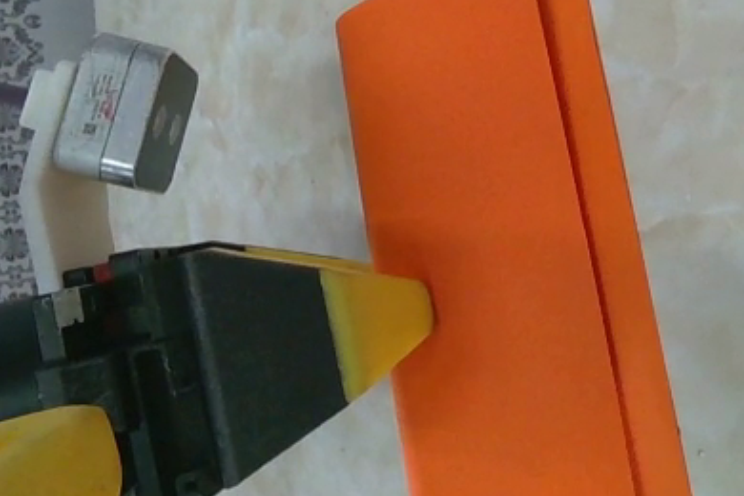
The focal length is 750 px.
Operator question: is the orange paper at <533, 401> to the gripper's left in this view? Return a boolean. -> false
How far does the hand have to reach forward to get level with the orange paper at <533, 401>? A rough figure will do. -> 0.09 meters
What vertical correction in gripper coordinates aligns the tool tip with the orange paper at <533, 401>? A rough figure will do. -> 0.08 meters down
